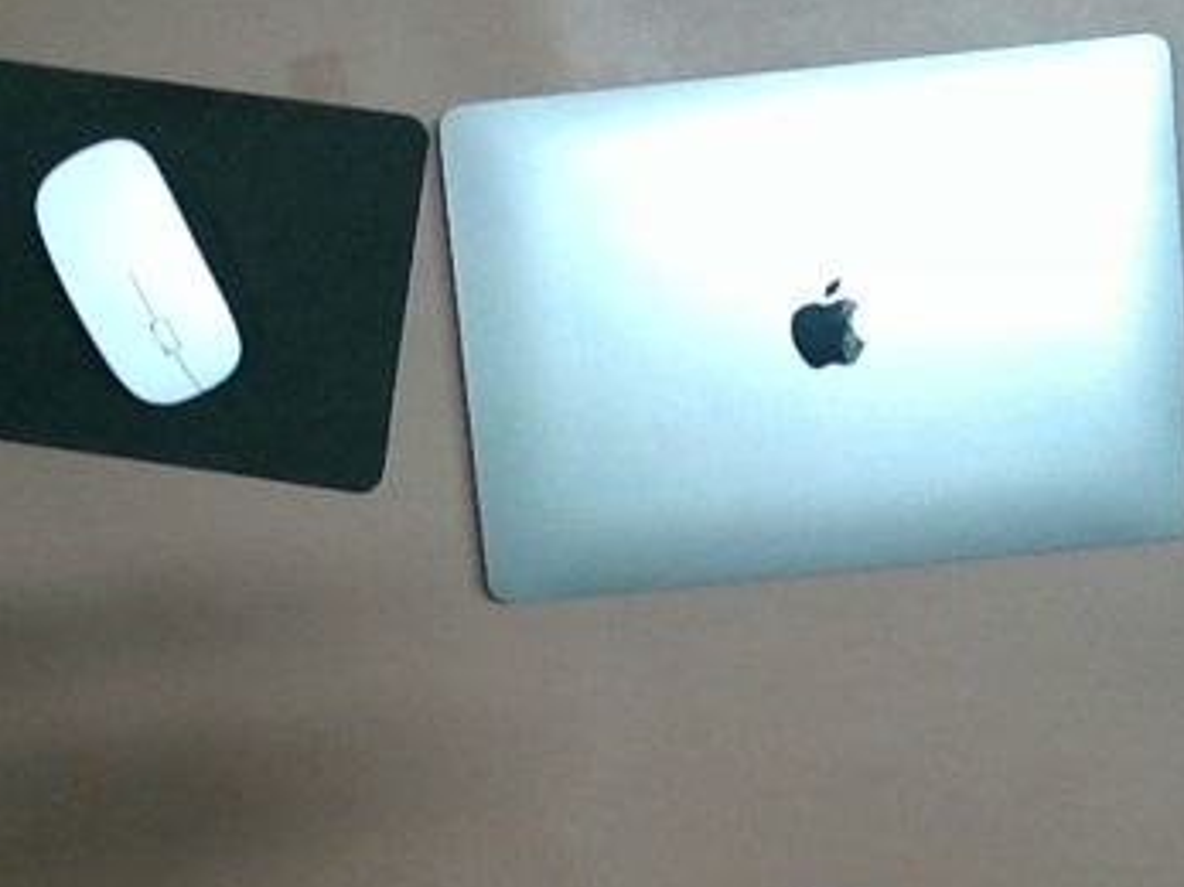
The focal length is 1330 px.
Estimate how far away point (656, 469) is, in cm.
55.8
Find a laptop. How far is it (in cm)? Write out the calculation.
Pixel: (847, 318)
Endpoints: (461, 357), (1180, 283)
Span in the image = √((1180 − 461)² + (357 − 283)²) = 723 px
True span ≈ 30.1 cm
Depth = focal length × true span / span in the image = 1330 × 30.1 / 723 = 55.4 cm
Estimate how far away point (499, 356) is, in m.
0.555
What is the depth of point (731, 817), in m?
0.575
